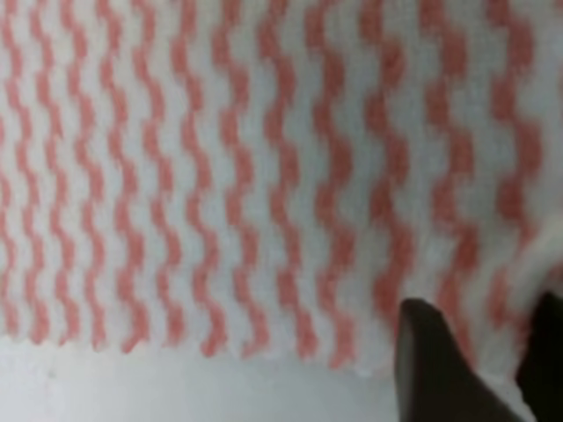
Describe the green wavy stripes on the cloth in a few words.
The wavy stripes are red, not green.
Find the depth of point (266,306).
Roughly 15.0 cm
11 cm — is point (26,193) closer than that to the camera? (yes/no)
No
From this vantage point, how far off is the towel near (221,176)?
Roughly 15.0 cm
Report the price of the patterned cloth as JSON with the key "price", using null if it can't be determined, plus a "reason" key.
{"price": null, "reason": "The photo doesn't show what the cloth cost."}
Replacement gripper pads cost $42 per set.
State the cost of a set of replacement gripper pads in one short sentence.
A set of replacement gripper pads costs $42.
I need to know which of point (310,193) and point (75,185) is farther from the camera.
Point (75,185)
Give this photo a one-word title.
Waves
